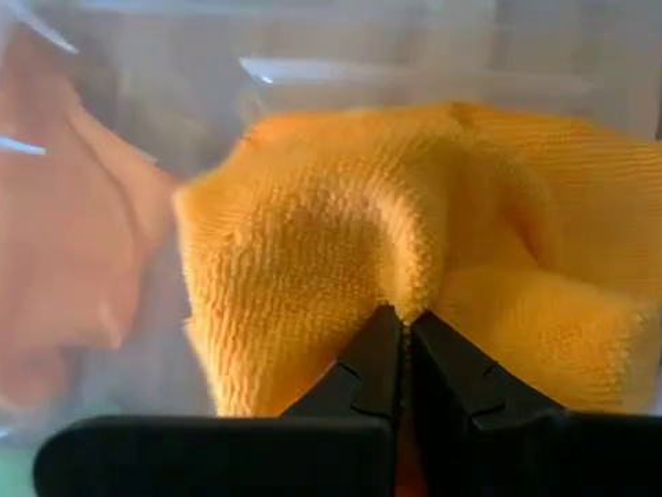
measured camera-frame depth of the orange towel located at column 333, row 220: 11 cm.
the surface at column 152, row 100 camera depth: 28 cm.
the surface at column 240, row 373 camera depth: 11 cm.
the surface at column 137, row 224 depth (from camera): 26 cm.
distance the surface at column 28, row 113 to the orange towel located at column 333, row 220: 25 cm.
